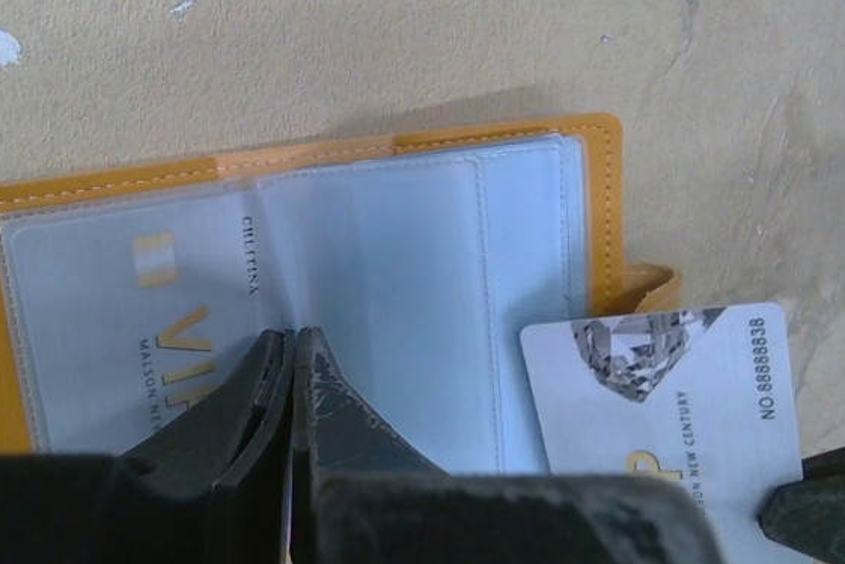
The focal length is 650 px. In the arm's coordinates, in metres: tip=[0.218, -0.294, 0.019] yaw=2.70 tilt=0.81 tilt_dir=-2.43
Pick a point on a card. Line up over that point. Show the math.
Card: at (663, 392)
Where the gripper would land: (282, 333)
Gap right in the picture ≈ 0.075 m
Gap up in the picture ≈ -0.010 m
Picture right, in the arm's axes = (cos(yaw), sin(yaw)) = (cos(2.70), sin(2.70)) = (-0.904, 0.427)
Picture up, in the arm's axes = (-sin(yaw), cos(yaw)) = (-0.427, -0.904)
Move = gap right × picture right + gap up × picture up = 0.075 × (-0.904, 0.427) + (-0.010) × (-0.427, -0.904) = (-0.064, 0.041) m
Target = tip + move = (0.218, -0.294) + (-0.064, 0.041) = (0.154, -0.253) m
Length of the move = √((-0.064)² + 0.041²) = 0.076 m
Lined up before the move (within 0.02 m)? 0.076 ≥ 0.02, so no
